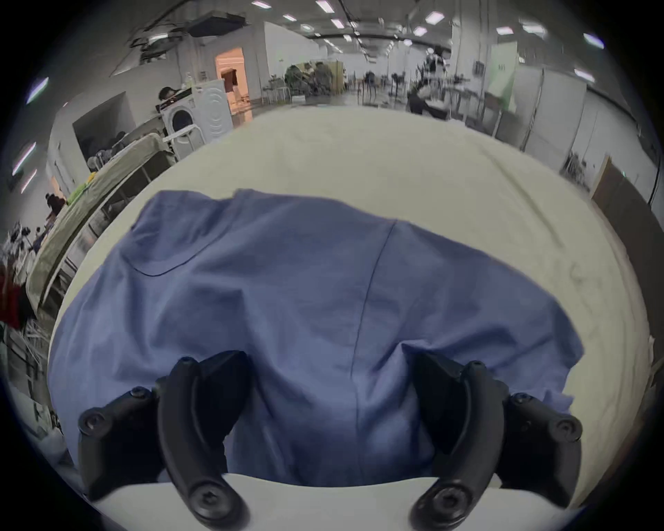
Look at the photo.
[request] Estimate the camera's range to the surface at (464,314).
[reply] roughly 0.093 meters
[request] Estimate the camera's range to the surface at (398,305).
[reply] roughly 0.104 meters
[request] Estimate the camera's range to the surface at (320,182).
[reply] roughly 0.205 meters
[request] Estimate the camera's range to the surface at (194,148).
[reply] roughly 1.279 meters
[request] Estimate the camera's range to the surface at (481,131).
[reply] roughly 2.631 meters
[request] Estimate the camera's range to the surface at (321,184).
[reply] roughly 0.203 meters
